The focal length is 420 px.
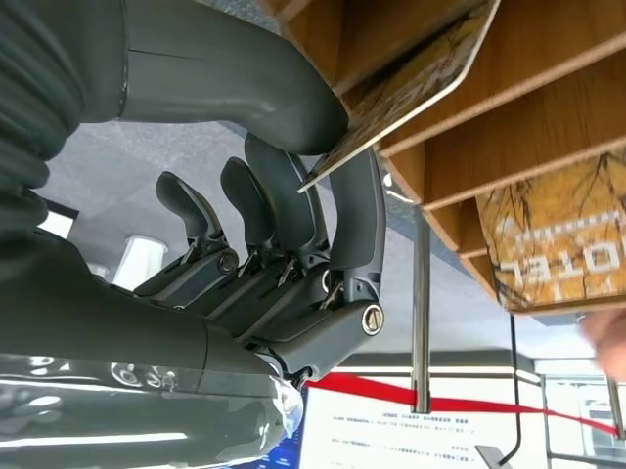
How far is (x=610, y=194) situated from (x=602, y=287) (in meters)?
0.027

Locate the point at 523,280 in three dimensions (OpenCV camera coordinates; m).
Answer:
(0.067, 0.015, 0.129)

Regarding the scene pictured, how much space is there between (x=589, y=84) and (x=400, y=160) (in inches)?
2.22

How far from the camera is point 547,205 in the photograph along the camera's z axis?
0.412 ft

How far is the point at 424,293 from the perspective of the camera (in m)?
1.641

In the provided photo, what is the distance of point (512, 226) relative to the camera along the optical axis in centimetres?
13.3

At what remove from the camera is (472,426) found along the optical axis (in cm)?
486.4

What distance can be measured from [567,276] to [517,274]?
15 mm

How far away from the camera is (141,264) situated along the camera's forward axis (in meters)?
2.708

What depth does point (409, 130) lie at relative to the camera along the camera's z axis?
0.398 ft

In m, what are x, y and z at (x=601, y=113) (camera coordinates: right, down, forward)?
(0.076, -0.032, 0.105)

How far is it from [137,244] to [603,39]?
9.442 feet

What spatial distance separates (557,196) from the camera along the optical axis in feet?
0.405

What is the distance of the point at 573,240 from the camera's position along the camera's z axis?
0.119m

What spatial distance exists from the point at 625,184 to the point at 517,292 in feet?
0.144

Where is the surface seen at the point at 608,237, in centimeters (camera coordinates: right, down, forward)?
(8.4, 0.1, 11.2)

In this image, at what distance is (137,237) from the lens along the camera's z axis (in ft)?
8.986
